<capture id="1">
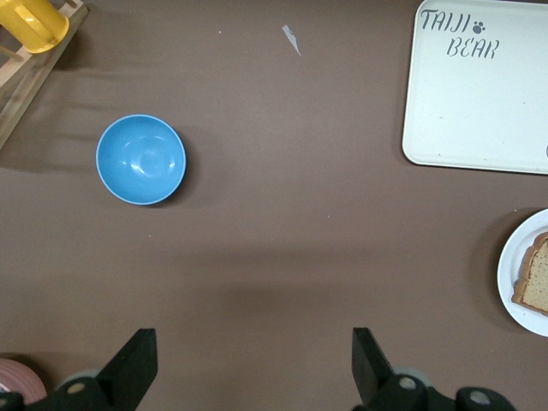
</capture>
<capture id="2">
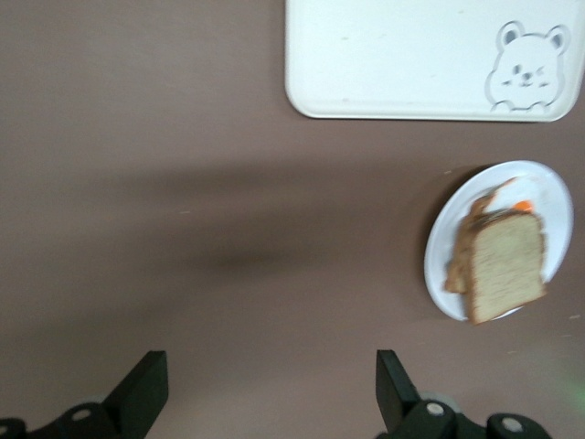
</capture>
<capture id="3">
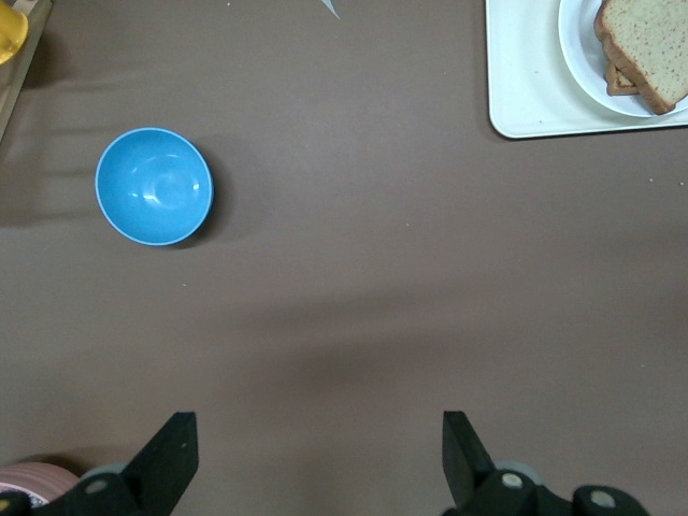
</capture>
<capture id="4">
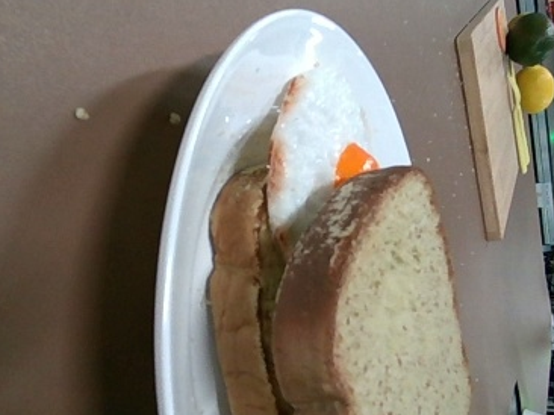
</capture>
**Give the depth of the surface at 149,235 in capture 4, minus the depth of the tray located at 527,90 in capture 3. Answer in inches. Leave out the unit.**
-14

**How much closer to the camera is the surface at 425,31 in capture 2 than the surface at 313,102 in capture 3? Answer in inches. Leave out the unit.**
5

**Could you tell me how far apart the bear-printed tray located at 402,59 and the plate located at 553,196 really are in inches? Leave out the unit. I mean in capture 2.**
11

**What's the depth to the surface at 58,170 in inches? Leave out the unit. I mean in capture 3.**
21

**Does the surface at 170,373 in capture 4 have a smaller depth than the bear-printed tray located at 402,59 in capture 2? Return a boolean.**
True

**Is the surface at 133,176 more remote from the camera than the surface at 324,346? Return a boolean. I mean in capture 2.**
False

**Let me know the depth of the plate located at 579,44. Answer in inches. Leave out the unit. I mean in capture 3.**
20

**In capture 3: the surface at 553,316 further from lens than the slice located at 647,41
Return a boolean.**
True

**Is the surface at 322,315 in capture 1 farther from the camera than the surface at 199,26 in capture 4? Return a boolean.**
True

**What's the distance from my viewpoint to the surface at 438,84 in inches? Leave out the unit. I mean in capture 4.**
21

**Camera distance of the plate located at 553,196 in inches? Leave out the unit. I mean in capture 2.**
18

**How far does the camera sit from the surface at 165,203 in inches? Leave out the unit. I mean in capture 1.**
22

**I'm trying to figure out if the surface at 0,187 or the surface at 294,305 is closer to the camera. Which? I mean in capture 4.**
surface at 0,187

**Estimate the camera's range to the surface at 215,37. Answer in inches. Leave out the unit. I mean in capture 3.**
20

